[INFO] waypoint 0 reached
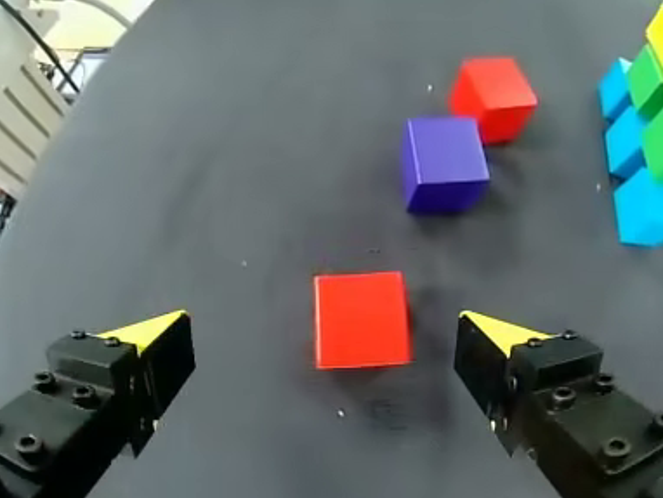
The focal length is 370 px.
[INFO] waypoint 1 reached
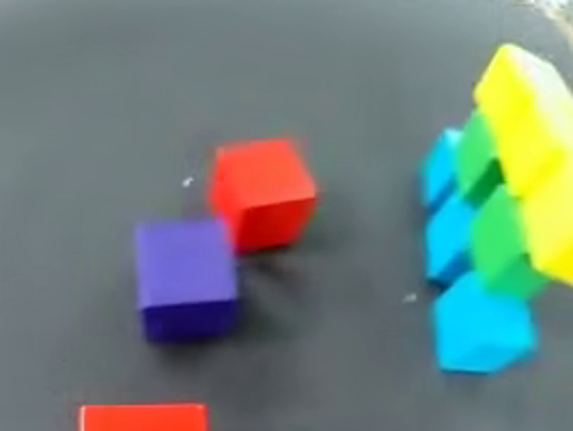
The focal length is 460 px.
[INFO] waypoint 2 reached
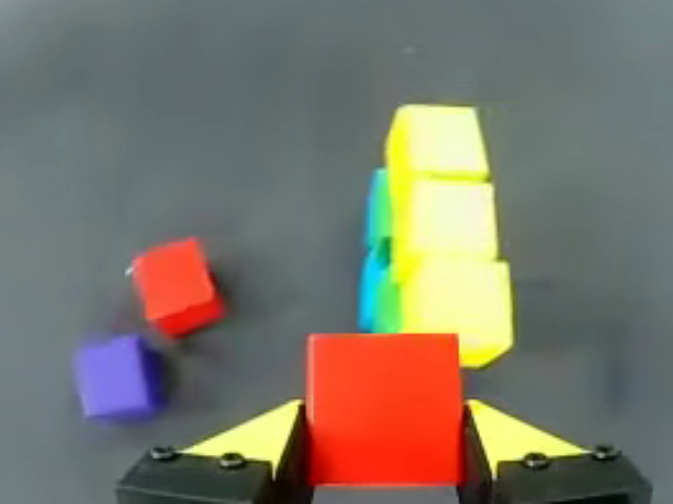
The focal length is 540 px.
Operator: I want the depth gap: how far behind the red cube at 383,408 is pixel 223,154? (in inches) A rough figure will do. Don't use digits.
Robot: Seven inches.
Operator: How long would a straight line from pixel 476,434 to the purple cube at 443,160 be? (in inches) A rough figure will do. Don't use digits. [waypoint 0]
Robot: Four inches.
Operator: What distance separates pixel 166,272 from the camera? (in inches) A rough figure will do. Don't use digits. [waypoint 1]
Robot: Five inches.
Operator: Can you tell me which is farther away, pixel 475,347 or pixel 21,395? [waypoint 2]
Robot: Pixel 21,395.
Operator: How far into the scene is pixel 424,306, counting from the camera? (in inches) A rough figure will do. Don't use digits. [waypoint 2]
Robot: Seven inches.
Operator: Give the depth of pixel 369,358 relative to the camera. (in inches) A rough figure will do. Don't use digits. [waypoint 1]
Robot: Seven inches.
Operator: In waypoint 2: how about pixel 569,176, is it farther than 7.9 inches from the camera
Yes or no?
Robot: Yes.
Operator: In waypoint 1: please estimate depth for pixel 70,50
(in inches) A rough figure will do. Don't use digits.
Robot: Ten inches.
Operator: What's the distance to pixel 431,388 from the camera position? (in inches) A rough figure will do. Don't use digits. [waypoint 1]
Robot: Seven inches.
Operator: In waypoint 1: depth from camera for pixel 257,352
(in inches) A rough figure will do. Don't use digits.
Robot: Six inches.
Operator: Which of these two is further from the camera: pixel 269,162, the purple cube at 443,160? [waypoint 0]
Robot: Pixel 269,162.
